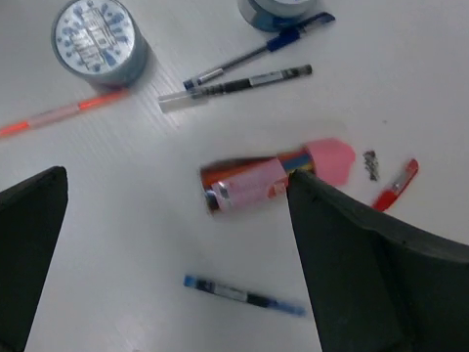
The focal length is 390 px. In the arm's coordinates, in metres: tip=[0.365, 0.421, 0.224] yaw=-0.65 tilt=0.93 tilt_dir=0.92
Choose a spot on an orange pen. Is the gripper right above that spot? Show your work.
Orange pen: at (68, 110)
Where the gripper would land: (187, 160)
Gap right in the picture ≈ -0.108 m
Gap up in the picture ≈ 0.046 m
Picture right, in the arm's axes = (cos(yaw), sin(yaw)) = (cos(-0.65), sin(-0.65)) = (0.796, -0.605)
Picture up, in the arm's axes = (-sin(yaw), cos(yaw)) = (0.605, 0.796)
Move = gap right × picture right + gap up × picture up = -0.108 × (0.796, -0.605) + 0.046 × (0.605, 0.796) = (-0.058, 0.102) m
Goal = tip + move = (0.365, 0.421) + (-0.058, 0.102) = (0.307, 0.523) m
Length of the move = √((-0.058)² + 0.102²) = 0.117 m
Lined up (within 0.02 m)? 0.117 ≥ 0.02, so no
